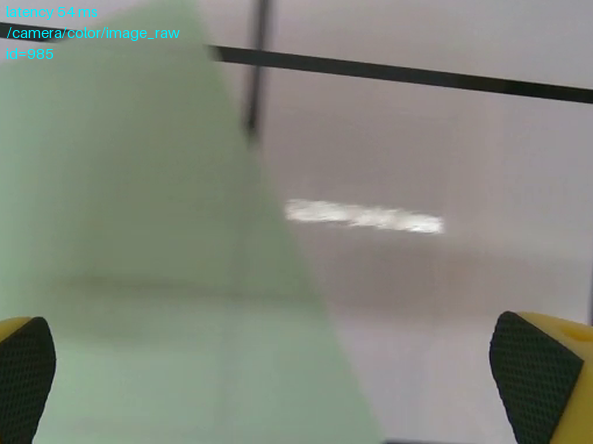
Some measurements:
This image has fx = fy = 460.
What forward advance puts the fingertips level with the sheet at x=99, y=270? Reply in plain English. I'd say 2.6 centimetres.
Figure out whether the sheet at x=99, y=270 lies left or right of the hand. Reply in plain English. Left, judging by the image.
